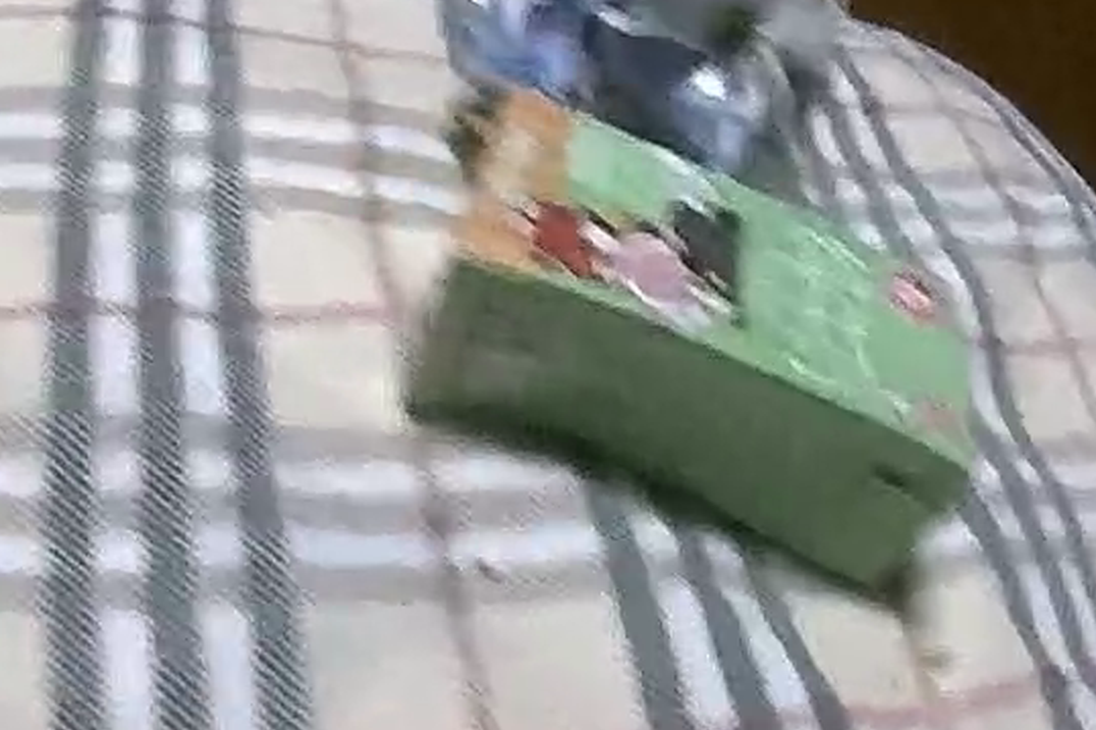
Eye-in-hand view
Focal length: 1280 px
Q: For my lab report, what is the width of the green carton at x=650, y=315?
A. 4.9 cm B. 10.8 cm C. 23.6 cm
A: A
